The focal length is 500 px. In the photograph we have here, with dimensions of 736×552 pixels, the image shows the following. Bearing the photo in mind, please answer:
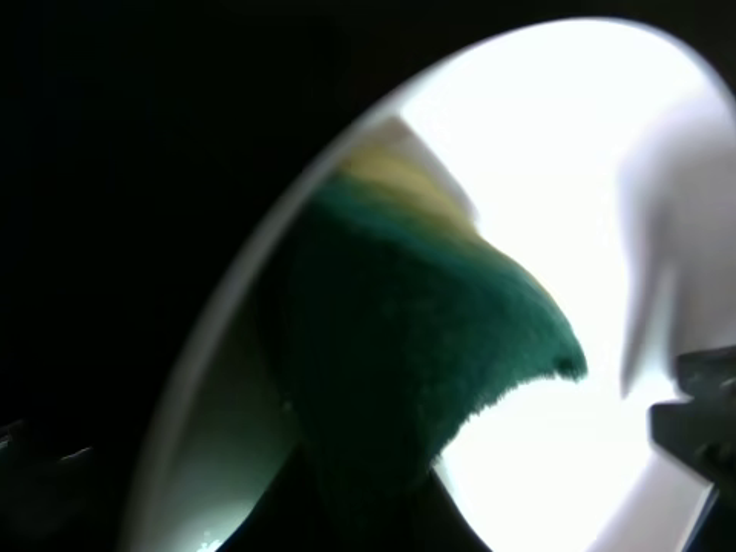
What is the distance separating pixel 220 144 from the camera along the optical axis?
0.08 metres

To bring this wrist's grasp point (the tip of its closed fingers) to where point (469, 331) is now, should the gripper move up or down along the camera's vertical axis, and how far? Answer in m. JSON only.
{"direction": "up", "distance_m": 0.025}

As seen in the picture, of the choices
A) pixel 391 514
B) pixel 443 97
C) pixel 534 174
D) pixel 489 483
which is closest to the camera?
pixel 391 514

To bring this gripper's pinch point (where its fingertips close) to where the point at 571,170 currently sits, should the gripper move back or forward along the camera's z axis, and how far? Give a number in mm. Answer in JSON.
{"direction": "forward", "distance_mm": 30}

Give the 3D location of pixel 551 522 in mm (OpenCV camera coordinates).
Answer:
(59, 79, 161)

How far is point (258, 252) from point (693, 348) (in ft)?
0.56

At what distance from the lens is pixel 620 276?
0.15 m

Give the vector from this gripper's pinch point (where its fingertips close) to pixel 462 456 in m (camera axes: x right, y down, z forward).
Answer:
(0.029, 0.014, 0.037)

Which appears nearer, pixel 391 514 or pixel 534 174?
pixel 391 514

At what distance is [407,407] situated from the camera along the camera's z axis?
0.250ft

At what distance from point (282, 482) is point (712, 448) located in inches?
5.22

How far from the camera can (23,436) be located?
0.07 metres

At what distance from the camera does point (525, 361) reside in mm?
82

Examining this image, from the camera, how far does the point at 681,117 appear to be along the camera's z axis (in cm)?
14.2

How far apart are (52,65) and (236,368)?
54 mm

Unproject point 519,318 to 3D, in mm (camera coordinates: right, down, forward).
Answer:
(25, 7, 82)

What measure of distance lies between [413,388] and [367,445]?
1.1cm

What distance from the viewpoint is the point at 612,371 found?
15.9cm

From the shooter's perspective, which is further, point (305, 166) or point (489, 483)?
point (489, 483)

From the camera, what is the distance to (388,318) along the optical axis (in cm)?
7.9

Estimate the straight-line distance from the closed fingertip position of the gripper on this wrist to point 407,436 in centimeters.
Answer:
2.4

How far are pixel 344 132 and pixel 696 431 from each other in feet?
0.43

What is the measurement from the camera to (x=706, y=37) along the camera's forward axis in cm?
14.3

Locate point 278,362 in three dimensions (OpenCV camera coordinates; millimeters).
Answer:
(-16, 15, 87)

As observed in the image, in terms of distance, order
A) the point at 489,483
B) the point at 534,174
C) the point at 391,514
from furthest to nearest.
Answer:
the point at 489,483, the point at 534,174, the point at 391,514

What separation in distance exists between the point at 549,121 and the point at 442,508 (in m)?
0.09

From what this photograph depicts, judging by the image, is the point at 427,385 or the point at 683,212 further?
the point at 683,212
